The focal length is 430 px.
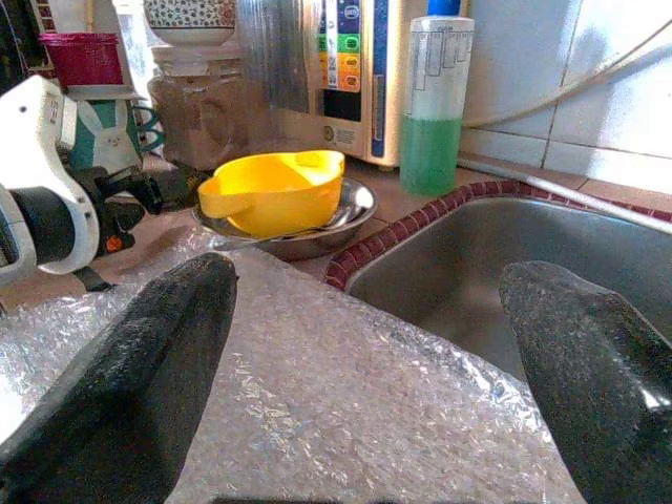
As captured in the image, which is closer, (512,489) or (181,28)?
(512,489)

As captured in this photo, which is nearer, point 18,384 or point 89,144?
point 18,384

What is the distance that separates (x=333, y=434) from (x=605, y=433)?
0.122 metres

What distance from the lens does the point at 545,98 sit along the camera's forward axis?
19.56 inches

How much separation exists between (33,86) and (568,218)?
484 millimetres

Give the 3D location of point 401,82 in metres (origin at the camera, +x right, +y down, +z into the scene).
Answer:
(0.068, -0.169, 0.430)

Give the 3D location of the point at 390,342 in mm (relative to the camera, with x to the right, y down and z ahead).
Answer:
(28, 49, 218)

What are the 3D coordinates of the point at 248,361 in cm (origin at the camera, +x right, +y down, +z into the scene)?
(-4.3, 5.7, 21.0)

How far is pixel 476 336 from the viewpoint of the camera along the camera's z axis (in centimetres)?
48.5

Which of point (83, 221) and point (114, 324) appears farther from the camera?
point (83, 221)

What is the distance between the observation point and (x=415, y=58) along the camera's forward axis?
402 mm

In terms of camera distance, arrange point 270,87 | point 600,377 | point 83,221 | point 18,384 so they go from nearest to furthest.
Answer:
1. point 600,377
2. point 18,384
3. point 83,221
4. point 270,87

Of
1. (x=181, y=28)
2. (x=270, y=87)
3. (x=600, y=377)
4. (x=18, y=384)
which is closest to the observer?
(x=600, y=377)

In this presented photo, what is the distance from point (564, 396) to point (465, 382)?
12.1cm

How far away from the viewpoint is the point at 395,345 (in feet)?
0.707

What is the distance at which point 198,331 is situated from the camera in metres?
0.077

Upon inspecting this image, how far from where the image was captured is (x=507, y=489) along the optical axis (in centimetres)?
14.7

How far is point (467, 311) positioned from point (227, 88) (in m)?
0.384

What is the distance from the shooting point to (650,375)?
0.060 m

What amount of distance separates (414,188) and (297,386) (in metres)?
0.307

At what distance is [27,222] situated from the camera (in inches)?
9.10

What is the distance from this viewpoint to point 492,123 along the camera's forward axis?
55.9 cm
